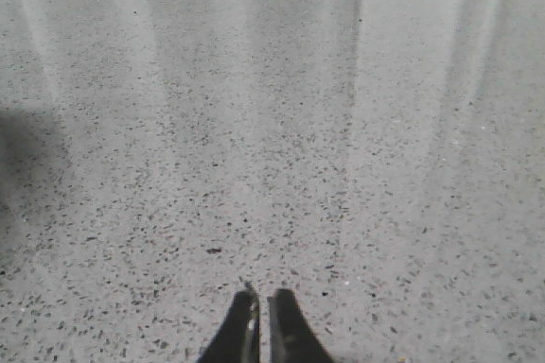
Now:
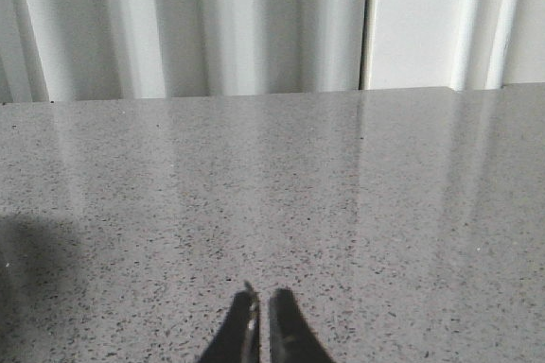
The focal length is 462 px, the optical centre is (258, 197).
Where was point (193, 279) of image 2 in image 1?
[177, 165]
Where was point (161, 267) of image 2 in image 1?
[142, 155]
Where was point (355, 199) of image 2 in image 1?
[352, 82]
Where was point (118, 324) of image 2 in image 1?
[98, 210]
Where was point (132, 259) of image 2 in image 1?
[111, 147]
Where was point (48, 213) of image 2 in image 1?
[19, 103]
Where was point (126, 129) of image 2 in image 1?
[101, 16]
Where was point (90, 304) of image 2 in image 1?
[67, 191]
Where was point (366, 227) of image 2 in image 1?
[363, 110]
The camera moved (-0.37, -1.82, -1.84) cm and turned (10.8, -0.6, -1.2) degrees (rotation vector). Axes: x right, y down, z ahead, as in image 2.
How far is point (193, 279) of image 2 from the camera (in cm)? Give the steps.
Same point in image 1: (177, 165)
Lens distortion: small
With the camera's turn undone = (177, 165) rotated by (-10.8, 0.6, 1.2) degrees = (181, 251)
Disparity in y = 251 - 279 = -28 px
Pixels from centre = 251 - 197 = 54 px
Depth = (focal length * move down - pixels from centre * move ahead) / disparity = (462 * (-1.82) - 54 * (-1.84)) / (-28) = (-840.84 - (-99.36)) / (-28) = -741.48 / (-28) = 26.5 cm
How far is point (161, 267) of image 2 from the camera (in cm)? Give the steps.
Same point in image 1: (142, 155)
Lens distortion: small
With the camera's turn undone = (142, 155) rotated by (-10.8, 0.6, 1.2) degrees = (147, 240)
Disparity in y = 240 - 267 = -27 px
Pixels from centre = 240 - 197 = 43 px
Depth = (focal length * move down - pixels from centre * move ahead) / disparity = (462 * (-1.82) - 43 * (-1.84)) / (-27) = (-840.84 - (-79.12)) / (-27) = -761.72 / (-27) = 28.2 cm
